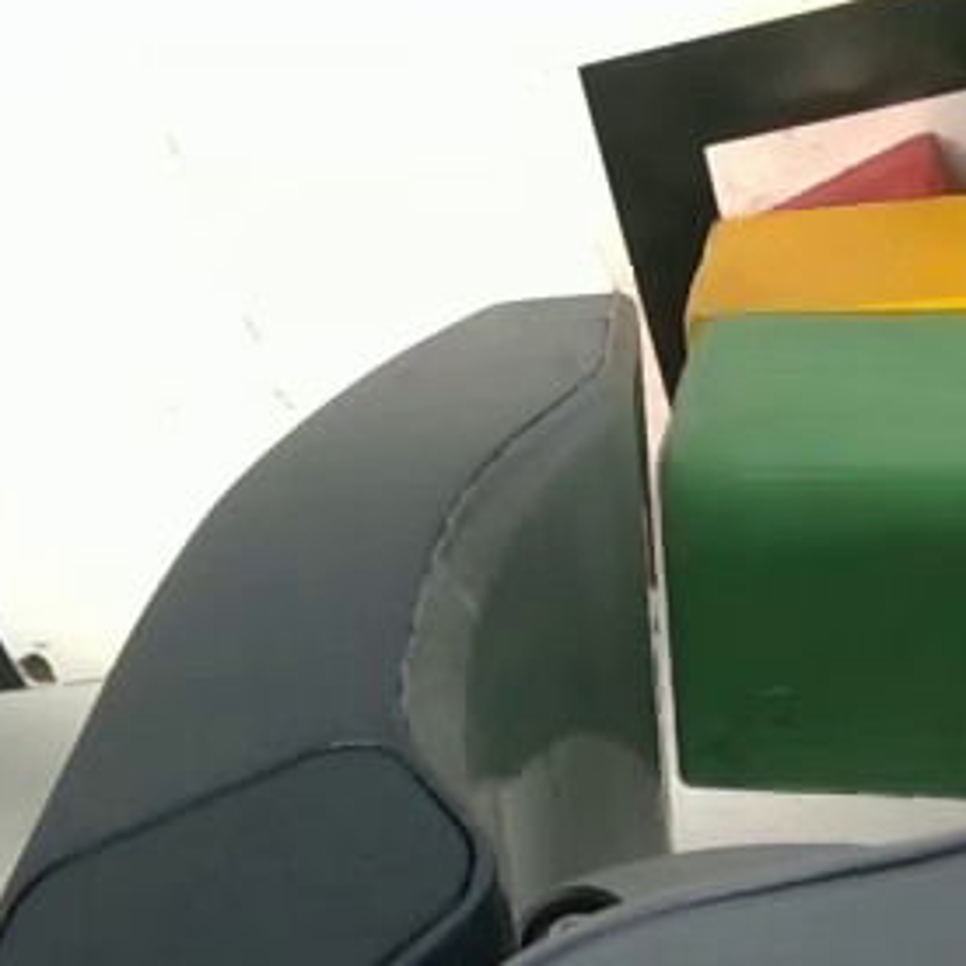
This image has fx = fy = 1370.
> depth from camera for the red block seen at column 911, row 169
227 millimeters
